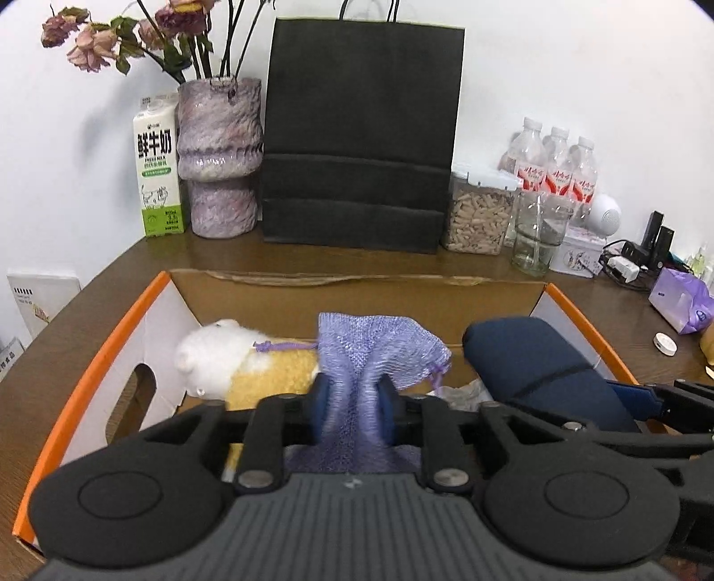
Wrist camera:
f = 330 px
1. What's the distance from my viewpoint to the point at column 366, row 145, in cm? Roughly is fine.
40 cm
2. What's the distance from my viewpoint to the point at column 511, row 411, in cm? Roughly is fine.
9 cm
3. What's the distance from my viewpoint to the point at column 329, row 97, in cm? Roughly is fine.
37 cm
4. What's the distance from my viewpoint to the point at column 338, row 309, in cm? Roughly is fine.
26 cm
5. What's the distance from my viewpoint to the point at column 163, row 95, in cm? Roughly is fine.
39 cm
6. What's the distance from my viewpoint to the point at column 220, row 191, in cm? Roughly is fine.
43 cm
